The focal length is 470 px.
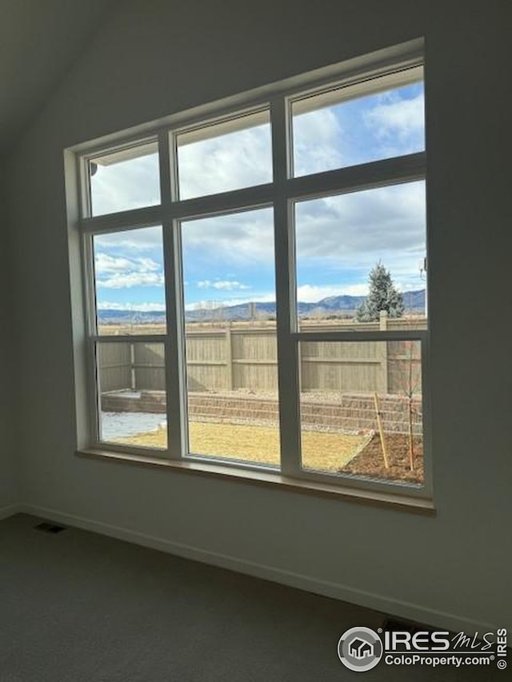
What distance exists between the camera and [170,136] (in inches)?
113

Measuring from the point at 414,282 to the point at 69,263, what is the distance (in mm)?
2288

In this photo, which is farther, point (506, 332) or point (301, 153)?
point (301, 153)

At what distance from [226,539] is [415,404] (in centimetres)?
132

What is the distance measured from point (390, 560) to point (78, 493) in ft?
7.14

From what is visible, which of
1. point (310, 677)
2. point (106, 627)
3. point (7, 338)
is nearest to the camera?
point (310, 677)

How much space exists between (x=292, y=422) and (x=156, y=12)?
97.8 inches

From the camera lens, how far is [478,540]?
202 centimetres

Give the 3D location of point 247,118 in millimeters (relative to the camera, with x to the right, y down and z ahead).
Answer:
(-48, -1265, 2666)

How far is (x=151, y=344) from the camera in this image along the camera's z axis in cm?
307

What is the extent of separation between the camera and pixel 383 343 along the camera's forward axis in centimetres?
232

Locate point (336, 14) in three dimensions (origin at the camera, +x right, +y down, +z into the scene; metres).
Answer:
(0.38, -1.54, 2.21)

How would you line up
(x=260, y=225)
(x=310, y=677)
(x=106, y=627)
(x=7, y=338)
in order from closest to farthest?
(x=310, y=677)
(x=106, y=627)
(x=260, y=225)
(x=7, y=338)

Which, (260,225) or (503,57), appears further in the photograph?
(260,225)

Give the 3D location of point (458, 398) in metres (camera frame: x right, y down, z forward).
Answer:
(0.88, 0.25, 2.04)

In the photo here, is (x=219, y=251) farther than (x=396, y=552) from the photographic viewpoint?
Yes

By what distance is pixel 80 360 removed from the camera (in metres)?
3.30

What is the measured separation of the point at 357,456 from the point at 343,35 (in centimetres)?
205

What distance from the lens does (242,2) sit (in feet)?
8.04

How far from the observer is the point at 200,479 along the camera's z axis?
109 inches

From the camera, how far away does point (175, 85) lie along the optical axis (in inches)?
106

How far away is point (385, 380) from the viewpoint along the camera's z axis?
7.66ft

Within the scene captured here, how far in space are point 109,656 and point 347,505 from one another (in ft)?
4.06
